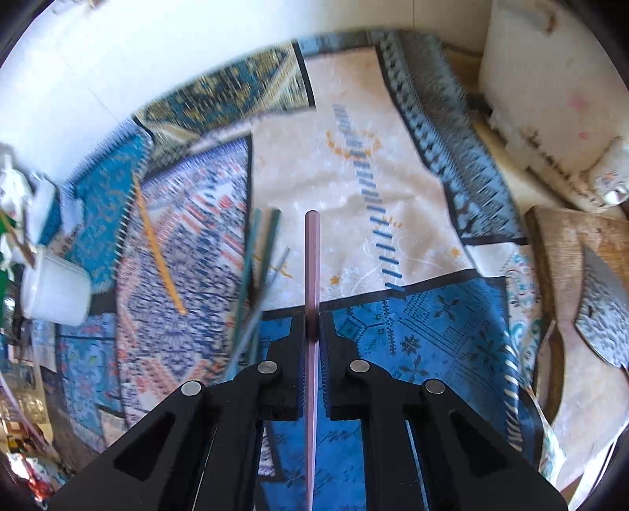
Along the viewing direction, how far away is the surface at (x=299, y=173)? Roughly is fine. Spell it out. twenty-one centimetres
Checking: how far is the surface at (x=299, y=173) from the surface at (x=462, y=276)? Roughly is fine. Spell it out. sixteen centimetres
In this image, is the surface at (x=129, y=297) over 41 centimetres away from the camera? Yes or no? no
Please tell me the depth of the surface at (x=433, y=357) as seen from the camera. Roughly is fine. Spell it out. fourteen centimetres
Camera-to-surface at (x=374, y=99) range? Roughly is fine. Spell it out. twenty-three centimetres
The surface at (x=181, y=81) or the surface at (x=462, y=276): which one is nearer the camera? the surface at (x=462, y=276)
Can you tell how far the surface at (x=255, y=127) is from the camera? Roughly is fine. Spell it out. twenty-four centimetres
